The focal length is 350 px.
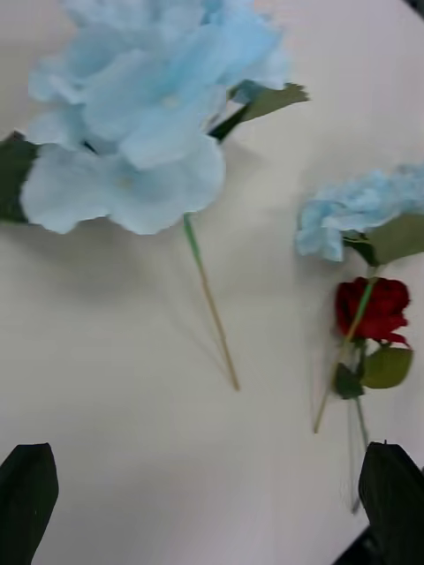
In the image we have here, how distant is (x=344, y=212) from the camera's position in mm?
300

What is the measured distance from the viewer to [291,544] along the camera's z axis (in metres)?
0.370

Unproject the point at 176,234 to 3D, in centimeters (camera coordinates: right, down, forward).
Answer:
(-2.5, -3.6, 26.0)

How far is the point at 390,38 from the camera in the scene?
451 mm

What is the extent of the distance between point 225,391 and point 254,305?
80 millimetres

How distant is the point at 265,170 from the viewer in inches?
12.48

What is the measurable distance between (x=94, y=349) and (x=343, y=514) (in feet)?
1.345

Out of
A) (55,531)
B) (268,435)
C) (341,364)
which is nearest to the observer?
(55,531)

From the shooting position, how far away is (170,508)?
269 millimetres

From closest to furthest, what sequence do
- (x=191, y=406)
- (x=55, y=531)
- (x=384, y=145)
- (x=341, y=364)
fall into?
(x=55, y=531) < (x=191, y=406) < (x=341, y=364) < (x=384, y=145)

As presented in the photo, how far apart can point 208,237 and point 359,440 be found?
35.7cm

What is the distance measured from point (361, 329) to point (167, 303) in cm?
22.9

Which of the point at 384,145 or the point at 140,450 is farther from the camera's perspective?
the point at 384,145

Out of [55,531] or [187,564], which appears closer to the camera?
[55,531]

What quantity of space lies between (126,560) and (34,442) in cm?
12.2

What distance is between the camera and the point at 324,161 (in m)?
0.373

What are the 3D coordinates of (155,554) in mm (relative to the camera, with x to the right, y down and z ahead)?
(-42, 209, 263)

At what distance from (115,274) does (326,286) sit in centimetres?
24.7

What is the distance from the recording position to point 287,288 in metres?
0.344

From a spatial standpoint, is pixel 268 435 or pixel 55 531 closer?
pixel 55 531

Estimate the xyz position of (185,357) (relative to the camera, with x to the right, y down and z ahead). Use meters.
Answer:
(-0.019, 0.058, 0.272)

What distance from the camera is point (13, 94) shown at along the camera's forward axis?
0.622 feet

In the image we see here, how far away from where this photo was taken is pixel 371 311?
14.24 inches
